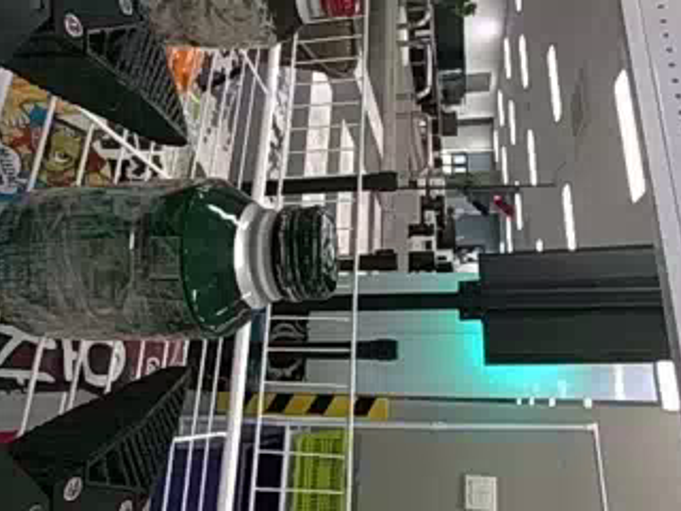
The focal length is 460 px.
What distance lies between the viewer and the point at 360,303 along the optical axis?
133.7 cm

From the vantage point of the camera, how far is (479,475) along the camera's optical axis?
5.832 ft

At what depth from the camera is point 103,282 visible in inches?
6.74

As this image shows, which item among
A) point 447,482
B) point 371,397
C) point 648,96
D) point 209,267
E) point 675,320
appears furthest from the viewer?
point 371,397

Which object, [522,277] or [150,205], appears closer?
[150,205]

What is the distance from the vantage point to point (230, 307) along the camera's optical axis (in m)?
0.17

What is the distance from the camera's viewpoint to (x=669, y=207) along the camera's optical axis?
35.1cm

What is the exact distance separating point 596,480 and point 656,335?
2.618ft

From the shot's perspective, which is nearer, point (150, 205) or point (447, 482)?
point (150, 205)

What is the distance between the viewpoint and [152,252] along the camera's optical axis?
0.544 feet

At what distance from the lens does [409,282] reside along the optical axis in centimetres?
213.1

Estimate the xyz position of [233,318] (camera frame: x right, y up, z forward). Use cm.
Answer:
(-4.1, -2.4, 17.9)

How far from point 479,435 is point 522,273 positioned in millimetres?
859

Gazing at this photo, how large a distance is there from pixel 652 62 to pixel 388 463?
1824mm

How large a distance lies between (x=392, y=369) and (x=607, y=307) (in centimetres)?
100.6

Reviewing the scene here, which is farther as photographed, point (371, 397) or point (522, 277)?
point (371, 397)

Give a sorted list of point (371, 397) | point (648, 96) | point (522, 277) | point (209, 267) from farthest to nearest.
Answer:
point (371, 397) > point (522, 277) > point (648, 96) > point (209, 267)

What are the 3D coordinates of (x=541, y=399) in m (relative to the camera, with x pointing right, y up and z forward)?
(0.862, -0.616, 1.925)

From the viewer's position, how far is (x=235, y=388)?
0.39 meters

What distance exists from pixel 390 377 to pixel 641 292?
1097 mm

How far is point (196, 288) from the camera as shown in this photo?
166 mm

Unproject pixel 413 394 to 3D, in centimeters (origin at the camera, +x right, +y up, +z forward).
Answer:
(31.6, -59.7, 196.6)

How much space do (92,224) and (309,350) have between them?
1.44m
